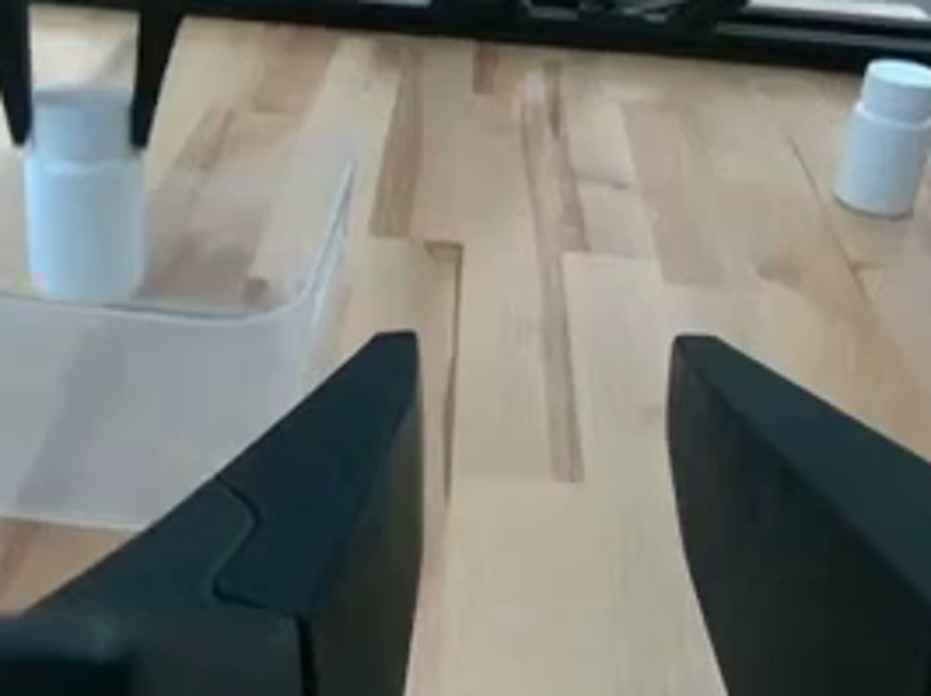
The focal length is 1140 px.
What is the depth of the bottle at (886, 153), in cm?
55.5
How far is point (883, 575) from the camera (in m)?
0.064
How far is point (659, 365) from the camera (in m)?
0.435
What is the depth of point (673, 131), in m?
0.622
